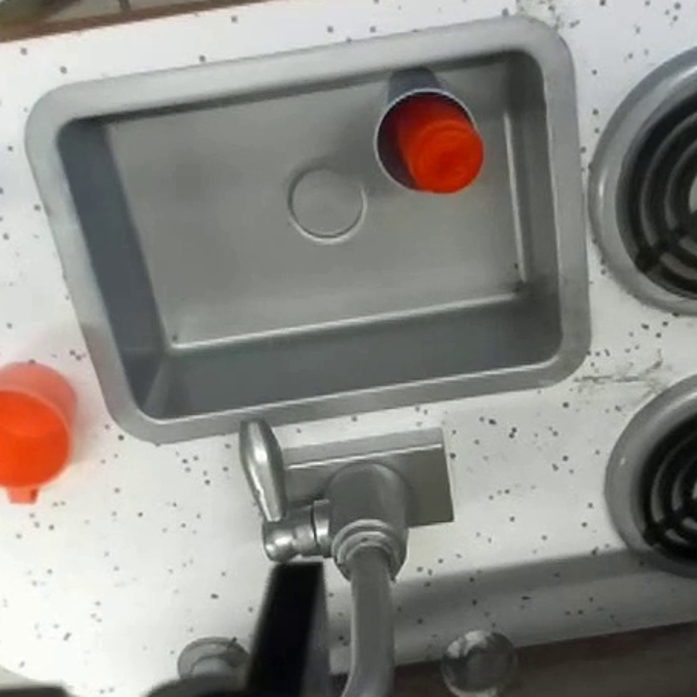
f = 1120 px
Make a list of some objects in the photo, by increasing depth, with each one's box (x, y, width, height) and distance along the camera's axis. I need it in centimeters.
orange plastic cup: [388, 92, 96, 103]; 49.3 cm
metal sink: [28, 18, 560, 423]; 60.8 cm

